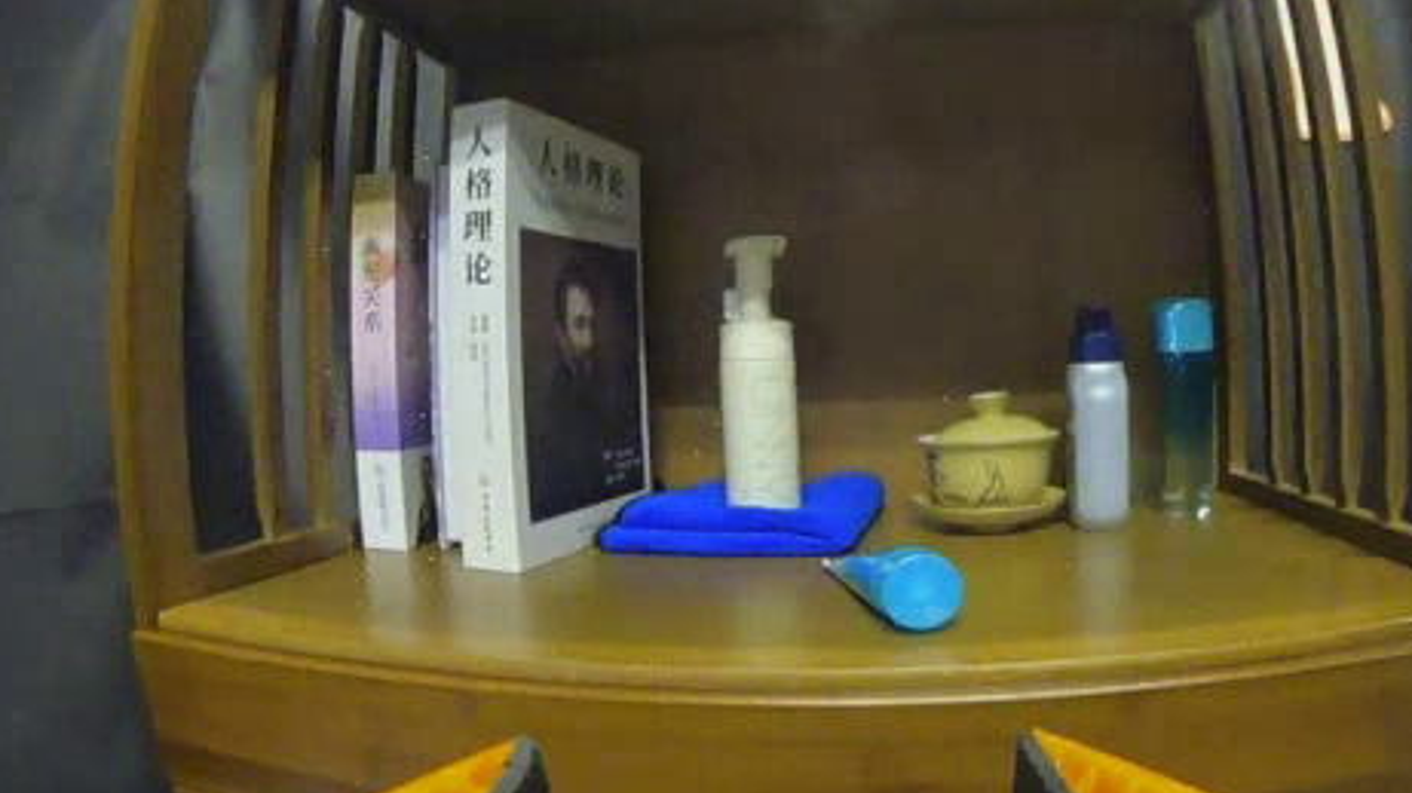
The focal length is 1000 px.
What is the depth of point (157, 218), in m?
0.360
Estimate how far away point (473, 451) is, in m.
0.484
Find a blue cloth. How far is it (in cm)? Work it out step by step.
Pixel: (672, 522)
Opposite edges: (617, 514), (877, 514)
Size in the image = 877 - 617 = 260 px
Actual size ~ 14.1 cm
Distance = focal length * actual size / size in the image = 1000 * 14.1 / 260 = 54.2 cm
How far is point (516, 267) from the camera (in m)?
0.489
